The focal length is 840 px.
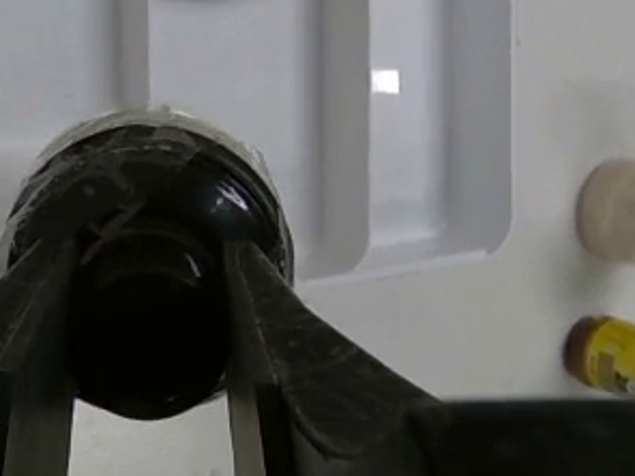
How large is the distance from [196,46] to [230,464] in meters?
0.198

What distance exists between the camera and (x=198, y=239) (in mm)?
138

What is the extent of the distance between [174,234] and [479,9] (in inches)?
12.91

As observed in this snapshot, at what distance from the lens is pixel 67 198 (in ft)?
0.465

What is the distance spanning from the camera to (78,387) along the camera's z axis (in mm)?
130

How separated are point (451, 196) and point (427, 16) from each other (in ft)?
0.307

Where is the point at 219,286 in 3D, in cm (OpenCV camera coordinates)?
(-1.6, 0.8, 13.3)

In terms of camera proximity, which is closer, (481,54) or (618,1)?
(481,54)

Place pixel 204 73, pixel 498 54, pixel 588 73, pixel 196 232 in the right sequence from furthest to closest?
pixel 588 73 > pixel 498 54 > pixel 204 73 > pixel 196 232

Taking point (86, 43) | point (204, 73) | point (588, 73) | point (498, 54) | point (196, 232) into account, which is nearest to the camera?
point (196, 232)

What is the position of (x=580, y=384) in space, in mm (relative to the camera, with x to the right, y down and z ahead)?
(156, 87, 545)

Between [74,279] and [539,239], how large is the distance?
0.413 meters

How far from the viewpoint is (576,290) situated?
530mm

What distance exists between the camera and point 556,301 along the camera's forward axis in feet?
1.712

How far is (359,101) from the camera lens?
381 mm

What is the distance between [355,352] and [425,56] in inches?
14.09

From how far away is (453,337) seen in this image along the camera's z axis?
1.572 ft

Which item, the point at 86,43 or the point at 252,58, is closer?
the point at 86,43

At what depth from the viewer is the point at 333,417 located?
0.075 metres

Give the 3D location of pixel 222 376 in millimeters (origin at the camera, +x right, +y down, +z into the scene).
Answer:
(-16, 22, 136)

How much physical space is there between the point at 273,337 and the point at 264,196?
0.205 ft

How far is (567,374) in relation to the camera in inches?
21.16

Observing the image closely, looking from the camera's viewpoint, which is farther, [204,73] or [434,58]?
[434,58]
